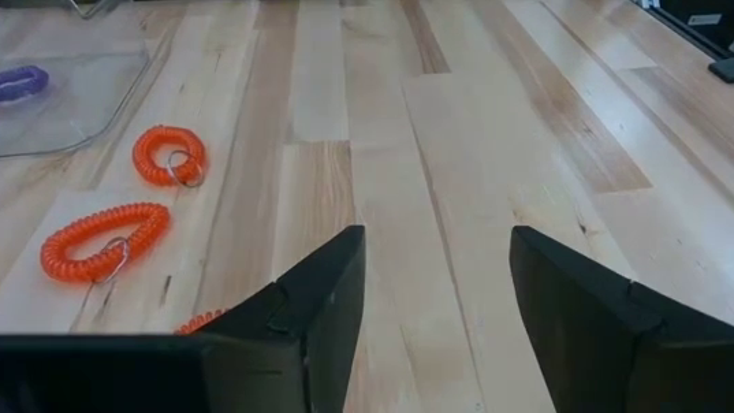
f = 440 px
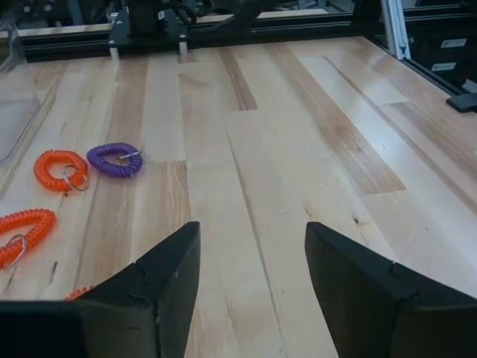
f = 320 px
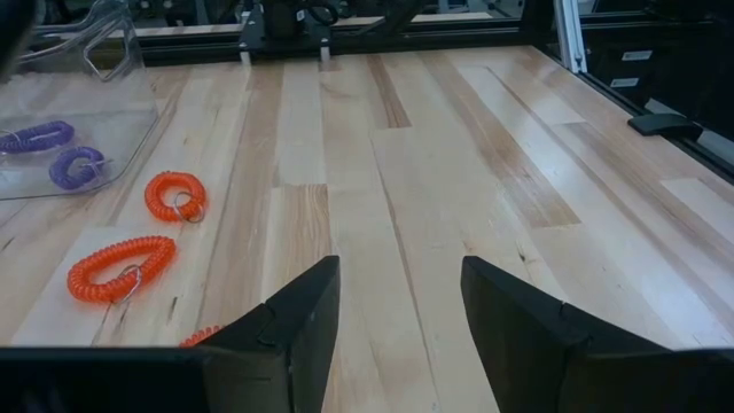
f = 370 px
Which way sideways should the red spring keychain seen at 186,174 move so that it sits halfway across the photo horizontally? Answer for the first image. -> Right
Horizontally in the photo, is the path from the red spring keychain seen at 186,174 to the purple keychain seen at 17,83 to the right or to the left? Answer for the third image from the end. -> Left
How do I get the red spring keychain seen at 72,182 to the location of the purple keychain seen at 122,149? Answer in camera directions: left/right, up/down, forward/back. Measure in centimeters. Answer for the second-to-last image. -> 3.3 centimeters to the right / 3.1 centimeters up / 3.3 centimeters forward
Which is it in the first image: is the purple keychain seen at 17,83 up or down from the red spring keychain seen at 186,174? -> Up
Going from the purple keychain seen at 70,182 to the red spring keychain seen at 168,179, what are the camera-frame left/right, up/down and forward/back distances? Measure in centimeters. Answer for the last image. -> 8.0 centimeters to the right / 0.3 centimeters up / 0.0 centimeters forward
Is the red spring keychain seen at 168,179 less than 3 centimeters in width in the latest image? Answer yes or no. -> No
